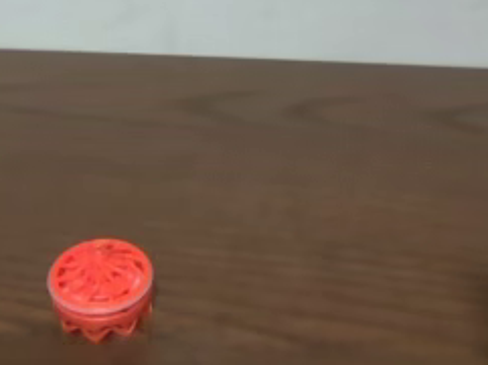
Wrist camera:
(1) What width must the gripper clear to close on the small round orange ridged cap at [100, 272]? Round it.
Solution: about 2 inches
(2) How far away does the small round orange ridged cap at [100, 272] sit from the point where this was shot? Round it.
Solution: about 13 inches
